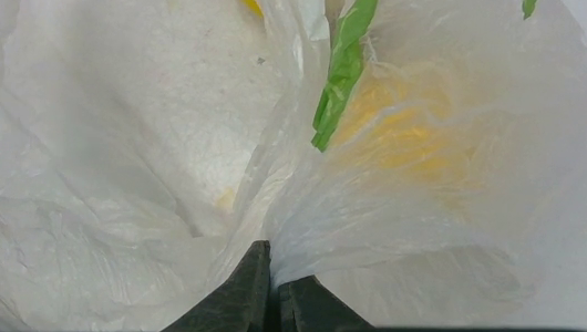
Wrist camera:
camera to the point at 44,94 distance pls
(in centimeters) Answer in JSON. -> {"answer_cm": 33.2}
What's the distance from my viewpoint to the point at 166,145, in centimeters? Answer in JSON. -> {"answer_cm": 31.2}
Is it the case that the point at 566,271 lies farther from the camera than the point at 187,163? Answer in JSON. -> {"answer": false}
